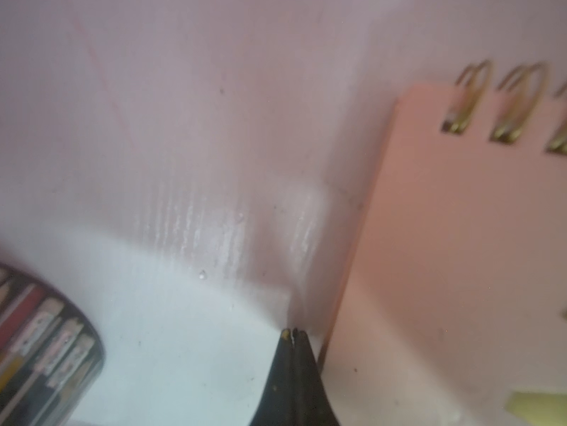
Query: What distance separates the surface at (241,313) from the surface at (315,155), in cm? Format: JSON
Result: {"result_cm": 6.6}
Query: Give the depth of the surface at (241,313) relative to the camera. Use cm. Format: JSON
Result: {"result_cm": 9.6}
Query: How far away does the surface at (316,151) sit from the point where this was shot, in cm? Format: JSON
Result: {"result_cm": 6.4}
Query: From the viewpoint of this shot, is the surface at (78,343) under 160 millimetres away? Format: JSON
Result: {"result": true}
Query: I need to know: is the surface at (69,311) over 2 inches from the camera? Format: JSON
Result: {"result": true}
